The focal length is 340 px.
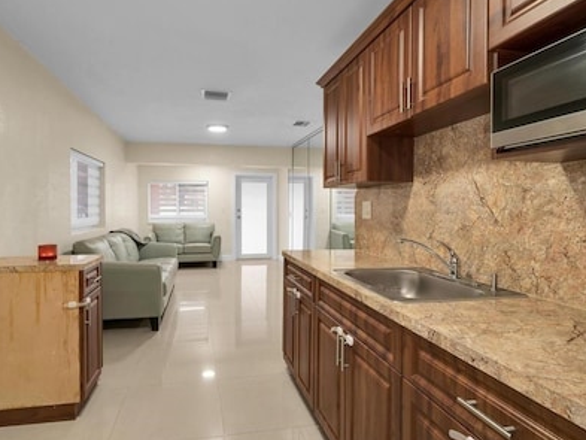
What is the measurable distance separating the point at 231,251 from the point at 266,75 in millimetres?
4897

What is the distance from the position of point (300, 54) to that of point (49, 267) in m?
2.49

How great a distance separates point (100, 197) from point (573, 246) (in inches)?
216

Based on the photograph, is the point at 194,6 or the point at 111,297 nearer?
the point at 194,6

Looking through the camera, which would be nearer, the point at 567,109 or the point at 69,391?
the point at 567,109

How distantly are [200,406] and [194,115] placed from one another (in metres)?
3.81

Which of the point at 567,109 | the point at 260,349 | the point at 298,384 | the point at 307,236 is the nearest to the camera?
the point at 567,109

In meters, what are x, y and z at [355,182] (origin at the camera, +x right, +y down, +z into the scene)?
(0.41, -0.26, 2.42)

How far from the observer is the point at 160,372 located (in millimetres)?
2606

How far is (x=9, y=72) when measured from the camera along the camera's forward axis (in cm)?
233

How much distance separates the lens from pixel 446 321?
3.64 ft

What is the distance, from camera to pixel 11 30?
229 cm

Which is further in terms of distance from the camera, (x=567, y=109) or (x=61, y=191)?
(x=61, y=191)

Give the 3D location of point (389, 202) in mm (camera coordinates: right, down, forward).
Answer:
(664, -130, 2518)

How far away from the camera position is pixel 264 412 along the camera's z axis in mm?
2183

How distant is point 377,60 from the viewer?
6.61 ft

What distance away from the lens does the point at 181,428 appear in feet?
6.47

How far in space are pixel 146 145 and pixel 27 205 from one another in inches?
175

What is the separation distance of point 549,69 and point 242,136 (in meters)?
5.55

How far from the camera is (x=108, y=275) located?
10.7ft

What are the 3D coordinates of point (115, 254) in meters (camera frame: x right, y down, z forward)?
(-2.33, 0.44, 4.20)

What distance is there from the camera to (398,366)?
48.6 inches

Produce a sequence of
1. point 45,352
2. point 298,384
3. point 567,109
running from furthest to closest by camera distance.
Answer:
point 298,384 → point 45,352 → point 567,109
